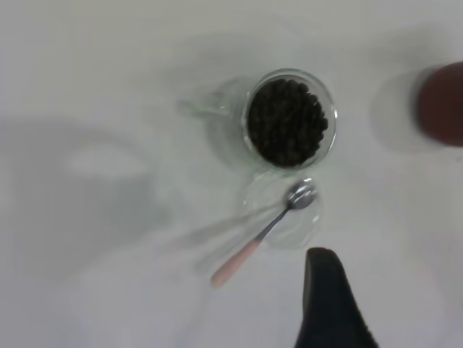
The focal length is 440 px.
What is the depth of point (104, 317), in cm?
41.5
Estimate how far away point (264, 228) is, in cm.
45.3
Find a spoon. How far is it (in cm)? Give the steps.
Position in the image: (301, 193)
Edges: (212, 284), (312, 183)
Apparent size = sqrt((312 - 212)^2 + (284 - 183)^2) = 142 px
True size: about 14.6 cm
Depth = focal length * true size / apparent size = 440 * 14.6 / 142 = 45.2 cm
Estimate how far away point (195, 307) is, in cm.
43.8
